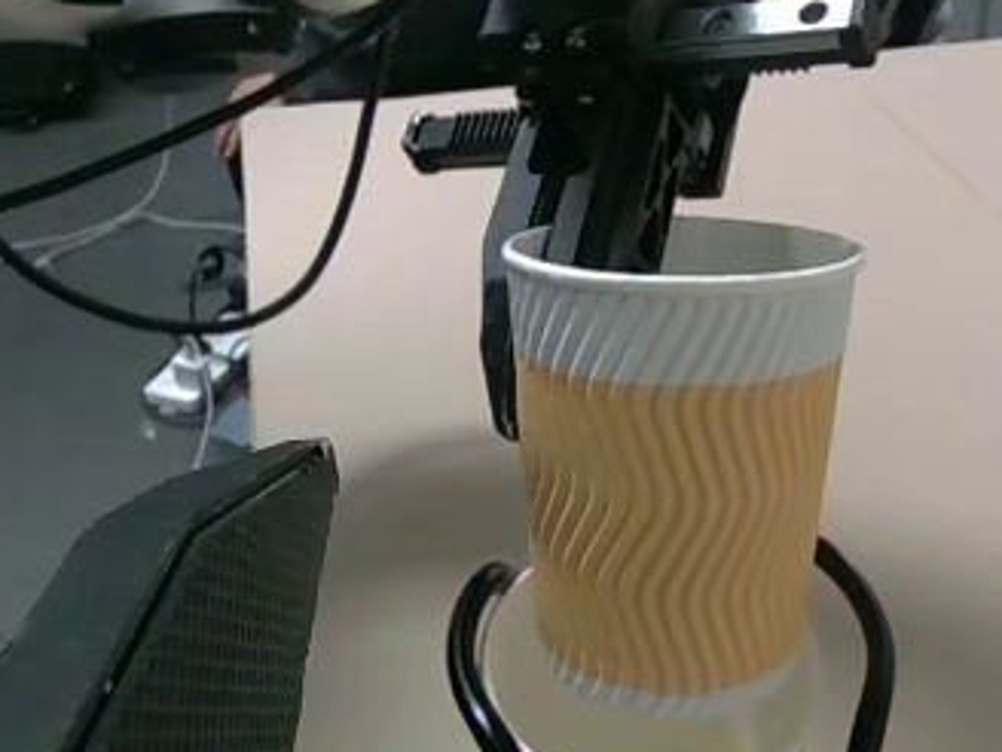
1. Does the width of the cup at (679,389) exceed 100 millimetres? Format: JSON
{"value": false}
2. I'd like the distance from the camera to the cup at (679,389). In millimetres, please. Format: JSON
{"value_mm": 193}
